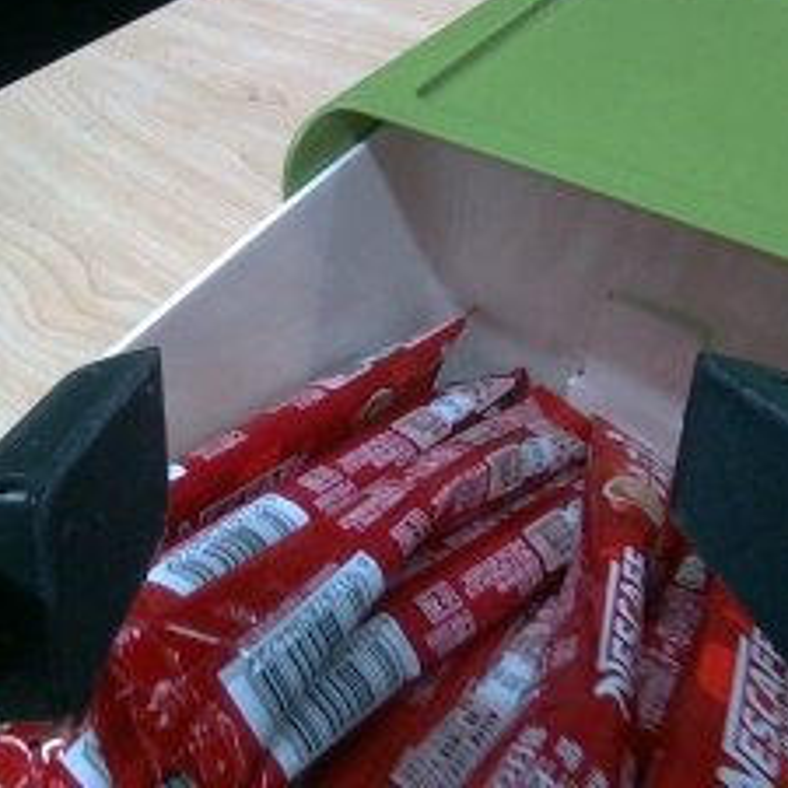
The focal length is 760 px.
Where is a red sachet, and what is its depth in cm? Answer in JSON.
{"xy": [239, 464], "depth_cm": 15.6}
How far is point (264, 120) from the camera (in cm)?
40.8
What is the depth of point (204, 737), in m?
0.11
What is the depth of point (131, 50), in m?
0.48
